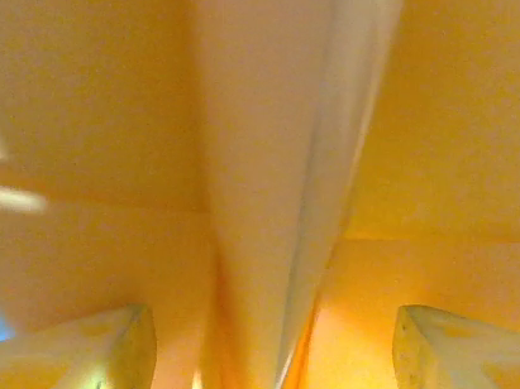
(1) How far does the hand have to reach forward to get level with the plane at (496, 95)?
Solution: About 2.4 centimeters along the axis.
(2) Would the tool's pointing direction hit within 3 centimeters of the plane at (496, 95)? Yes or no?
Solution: no
